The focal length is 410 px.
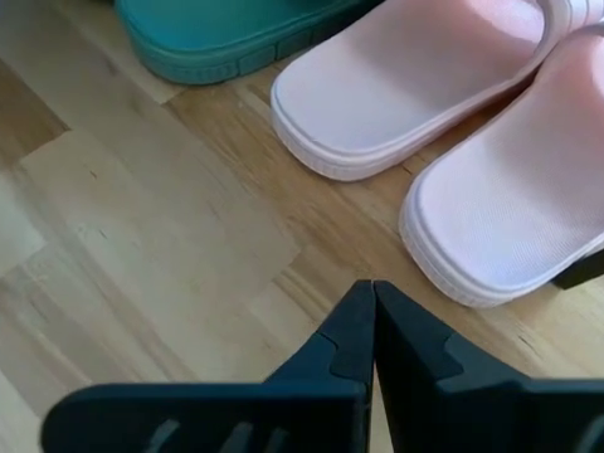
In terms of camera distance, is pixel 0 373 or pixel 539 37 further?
pixel 539 37

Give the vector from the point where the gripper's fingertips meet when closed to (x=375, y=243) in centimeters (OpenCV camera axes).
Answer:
(1.9, -1.0, 10.3)

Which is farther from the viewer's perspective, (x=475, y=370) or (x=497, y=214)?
(x=497, y=214)

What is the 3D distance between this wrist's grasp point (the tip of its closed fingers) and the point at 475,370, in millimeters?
48

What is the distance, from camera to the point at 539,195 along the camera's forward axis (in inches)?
7.80

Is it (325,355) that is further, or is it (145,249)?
(145,249)

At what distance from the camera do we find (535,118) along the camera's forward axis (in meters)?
0.214

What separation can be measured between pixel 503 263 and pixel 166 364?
0.157 metres

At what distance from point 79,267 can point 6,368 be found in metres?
0.049

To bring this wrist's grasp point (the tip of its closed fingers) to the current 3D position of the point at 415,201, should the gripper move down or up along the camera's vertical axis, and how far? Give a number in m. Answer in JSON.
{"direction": "up", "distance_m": 0.030}

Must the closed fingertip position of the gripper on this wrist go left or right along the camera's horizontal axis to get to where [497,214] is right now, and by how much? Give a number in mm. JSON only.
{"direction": "right", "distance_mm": 75}

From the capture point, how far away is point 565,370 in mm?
187

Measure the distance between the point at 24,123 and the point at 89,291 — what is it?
106 millimetres

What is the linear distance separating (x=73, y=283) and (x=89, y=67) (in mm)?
132

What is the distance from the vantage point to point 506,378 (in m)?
0.059

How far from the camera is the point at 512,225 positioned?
0.622 ft

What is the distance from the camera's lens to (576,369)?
187 mm

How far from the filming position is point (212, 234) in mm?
211

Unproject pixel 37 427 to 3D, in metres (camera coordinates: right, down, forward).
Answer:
(-0.108, 0.082, 0.176)

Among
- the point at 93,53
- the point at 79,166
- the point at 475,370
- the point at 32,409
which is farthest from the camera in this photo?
the point at 93,53

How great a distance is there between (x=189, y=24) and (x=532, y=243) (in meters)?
0.215

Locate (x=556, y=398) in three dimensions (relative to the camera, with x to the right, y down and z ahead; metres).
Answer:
(0.022, 0.015, 0.034)

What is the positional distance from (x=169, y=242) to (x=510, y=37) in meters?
0.229

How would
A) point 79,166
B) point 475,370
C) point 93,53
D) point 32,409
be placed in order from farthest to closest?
point 93,53 → point 79,166 → point 32,409 → point 475,370

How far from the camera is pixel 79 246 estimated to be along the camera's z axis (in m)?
0.207

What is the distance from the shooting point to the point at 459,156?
19.9 cm

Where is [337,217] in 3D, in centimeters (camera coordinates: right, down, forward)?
(1.9, -0.5, 21.6)
